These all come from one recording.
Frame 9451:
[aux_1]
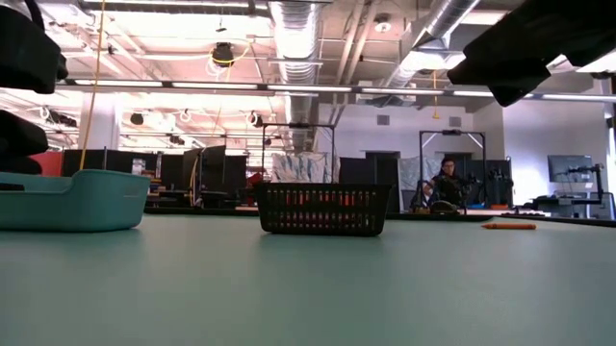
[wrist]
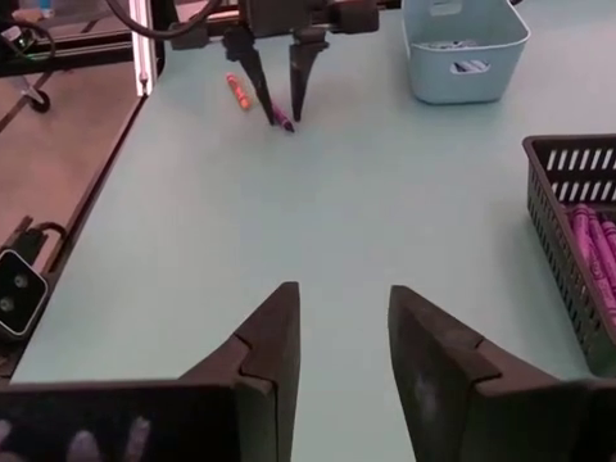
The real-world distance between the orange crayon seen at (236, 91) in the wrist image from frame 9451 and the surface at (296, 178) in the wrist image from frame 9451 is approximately 6.7 in.
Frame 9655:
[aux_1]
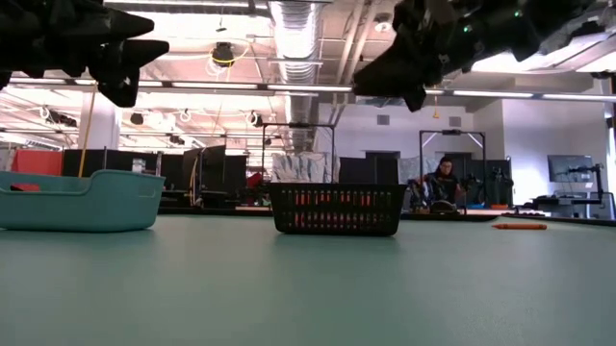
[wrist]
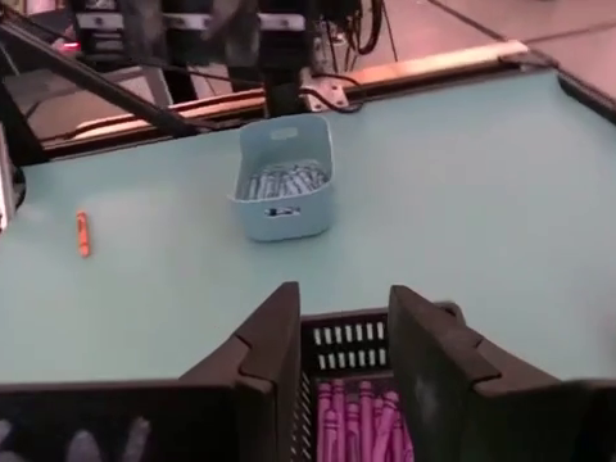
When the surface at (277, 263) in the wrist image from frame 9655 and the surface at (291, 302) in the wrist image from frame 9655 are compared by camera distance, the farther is the surface at (277, 263) in the wrist image from frame 9655.
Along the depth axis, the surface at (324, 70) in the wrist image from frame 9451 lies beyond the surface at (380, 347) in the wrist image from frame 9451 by 9.5 in.
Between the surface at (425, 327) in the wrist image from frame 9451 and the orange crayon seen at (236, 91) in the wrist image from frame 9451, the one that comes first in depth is the surface at (425, 327) in the wrist image from frame 9451.
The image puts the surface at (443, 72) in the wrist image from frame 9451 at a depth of 14.8 in.
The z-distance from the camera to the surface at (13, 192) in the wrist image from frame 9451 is 73.3 in.
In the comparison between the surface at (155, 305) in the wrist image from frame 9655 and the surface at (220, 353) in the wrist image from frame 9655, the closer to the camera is the surface at (220, 353) in the wrist image from frame 9655.
